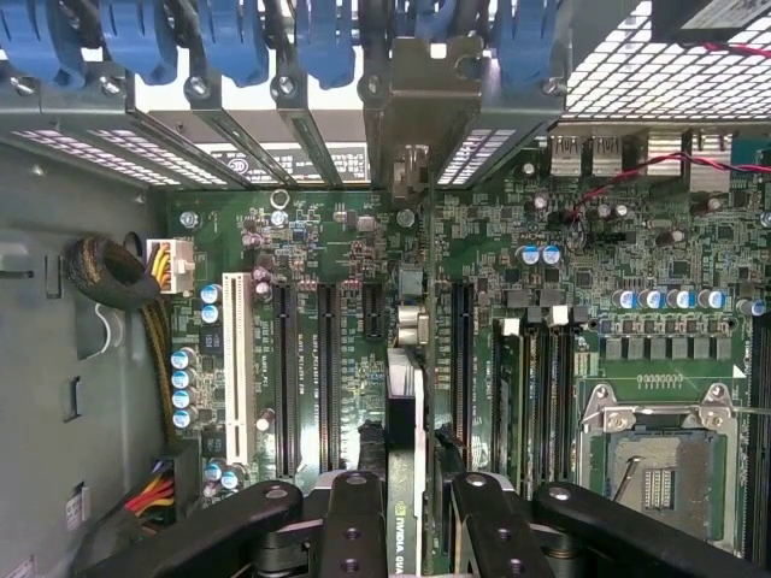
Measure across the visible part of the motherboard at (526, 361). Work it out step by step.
Actual size ≈ 27.0 cm
Opposite edges: (174, 383), (752, 348)
Size in the image = √((752 − 174)² + (383 − 348)²) = 579 px
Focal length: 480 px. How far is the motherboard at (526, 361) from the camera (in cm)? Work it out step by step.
Depth = focal length × actual size ÷ size in the image = 480 × 27.0 ÷ 579 = 22.4 cm
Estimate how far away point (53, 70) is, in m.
0.100
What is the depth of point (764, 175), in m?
0.219
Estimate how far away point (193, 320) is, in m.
0.218
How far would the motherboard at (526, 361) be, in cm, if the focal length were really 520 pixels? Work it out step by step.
Depth = focal length × actual size ÷ size in the image = 520 × 27.0 ÷ 579 = 24.2 cm
